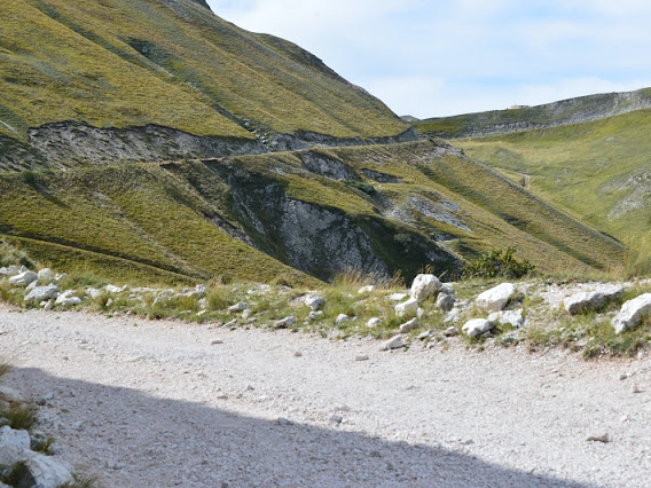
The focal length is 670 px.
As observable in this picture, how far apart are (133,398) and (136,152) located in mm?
64957

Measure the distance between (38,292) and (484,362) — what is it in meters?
13.0

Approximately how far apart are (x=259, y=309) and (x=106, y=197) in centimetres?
4475

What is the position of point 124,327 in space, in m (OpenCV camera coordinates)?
(-4.70, 1.94, 15.75)

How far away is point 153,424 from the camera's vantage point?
292 inches

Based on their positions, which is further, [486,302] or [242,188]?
[242,188]

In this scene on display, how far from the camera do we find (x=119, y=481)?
19.2 feet

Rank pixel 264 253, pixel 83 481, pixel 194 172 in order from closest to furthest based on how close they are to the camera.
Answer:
1. pixel 83 481
2. pixel 264 253
3. pixel 194 172

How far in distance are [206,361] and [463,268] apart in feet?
57.1

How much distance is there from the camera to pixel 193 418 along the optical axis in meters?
7.76

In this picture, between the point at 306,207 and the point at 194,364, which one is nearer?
the point at 194,364

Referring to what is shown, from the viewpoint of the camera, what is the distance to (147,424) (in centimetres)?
740

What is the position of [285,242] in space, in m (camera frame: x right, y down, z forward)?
(-4.06, -0.17, 69.09)

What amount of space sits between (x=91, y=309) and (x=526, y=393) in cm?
1193

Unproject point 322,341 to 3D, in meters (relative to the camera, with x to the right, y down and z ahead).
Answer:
(-0.06, 1.99, 13.61)

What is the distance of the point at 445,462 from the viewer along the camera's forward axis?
22.4 ft

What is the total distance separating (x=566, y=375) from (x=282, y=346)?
5.57 meters

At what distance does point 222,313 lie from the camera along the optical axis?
16096 mm

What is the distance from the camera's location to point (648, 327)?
1043 centimetres

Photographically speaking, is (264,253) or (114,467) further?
(264,253)

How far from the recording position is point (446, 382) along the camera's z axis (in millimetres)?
10458

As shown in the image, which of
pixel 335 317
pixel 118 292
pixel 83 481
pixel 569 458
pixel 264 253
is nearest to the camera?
pixel 83 481

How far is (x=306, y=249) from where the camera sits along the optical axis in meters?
68.7
